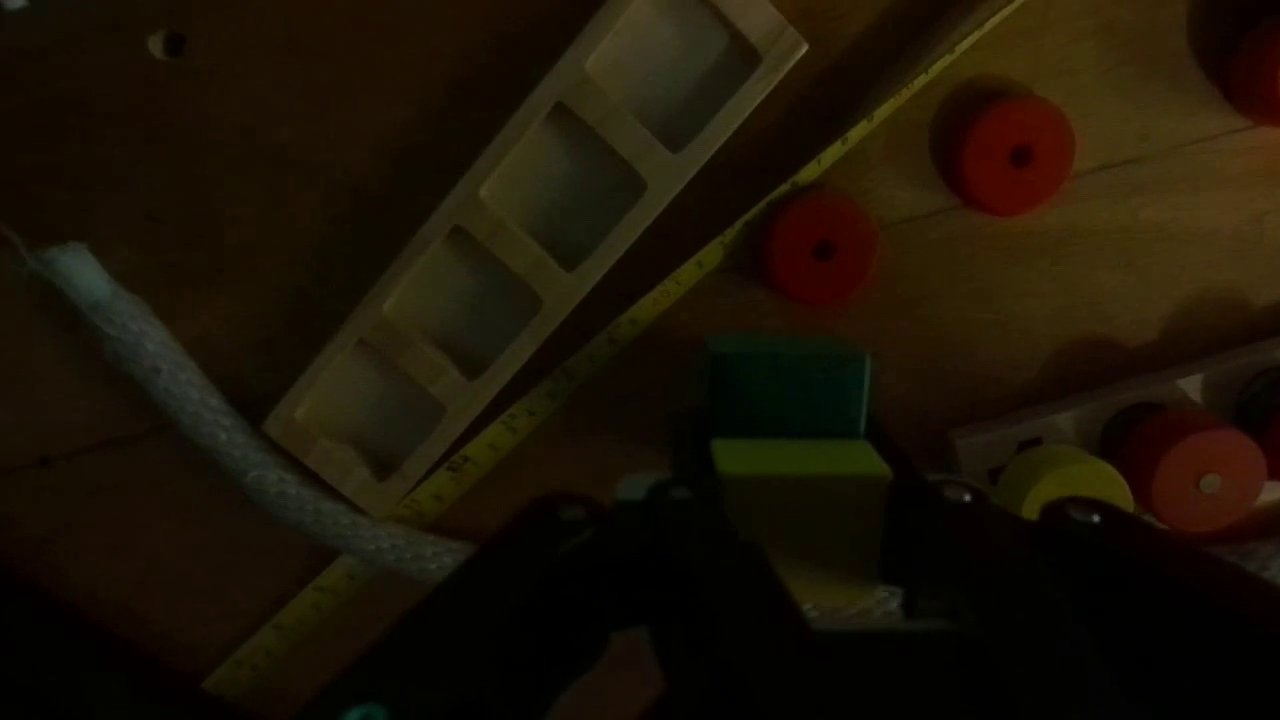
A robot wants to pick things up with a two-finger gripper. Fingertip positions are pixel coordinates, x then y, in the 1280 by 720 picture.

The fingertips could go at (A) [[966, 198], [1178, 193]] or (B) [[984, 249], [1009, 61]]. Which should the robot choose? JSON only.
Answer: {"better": "B", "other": "finger_hits_object"}

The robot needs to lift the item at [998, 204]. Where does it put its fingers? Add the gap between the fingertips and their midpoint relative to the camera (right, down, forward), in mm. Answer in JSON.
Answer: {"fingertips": [[996, 247], [1015, 63]], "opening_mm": 57, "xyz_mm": [117, -67, 237]}

